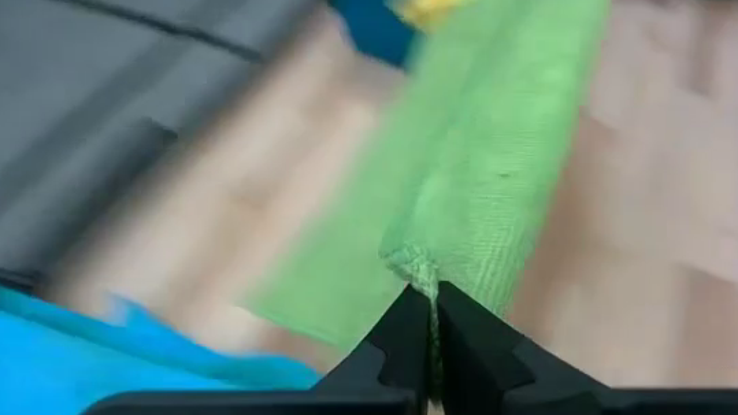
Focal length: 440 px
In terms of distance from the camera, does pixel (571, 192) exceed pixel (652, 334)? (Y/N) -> Y
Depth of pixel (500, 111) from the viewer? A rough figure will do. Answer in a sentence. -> Pixel (500, 111) sits about 18 centimeters away.
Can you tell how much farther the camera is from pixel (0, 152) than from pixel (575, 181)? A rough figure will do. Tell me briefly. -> Roughly 11 centimeters farther from the camera.
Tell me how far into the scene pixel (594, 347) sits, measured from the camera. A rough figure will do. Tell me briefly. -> About 33 centimeters from the camera.
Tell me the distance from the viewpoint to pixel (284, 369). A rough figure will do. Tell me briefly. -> About 33 centimeters.
